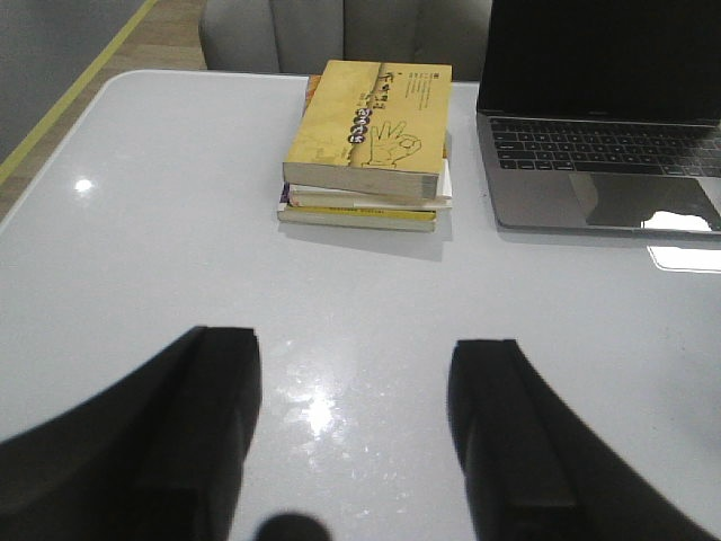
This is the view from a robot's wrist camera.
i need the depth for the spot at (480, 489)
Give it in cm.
8.7 centimetres
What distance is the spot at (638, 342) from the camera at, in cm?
44.8 centimetres
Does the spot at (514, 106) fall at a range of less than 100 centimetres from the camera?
Yep
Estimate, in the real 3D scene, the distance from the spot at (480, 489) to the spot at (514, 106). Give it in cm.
65.0 centimetres
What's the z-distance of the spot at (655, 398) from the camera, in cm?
41.1 centimetres
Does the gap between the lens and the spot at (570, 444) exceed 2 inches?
Yep
